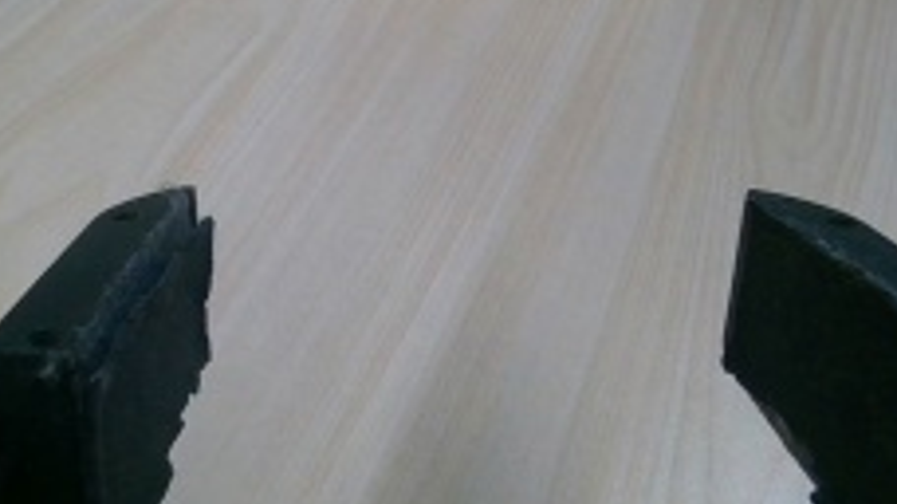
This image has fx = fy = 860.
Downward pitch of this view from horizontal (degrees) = 54
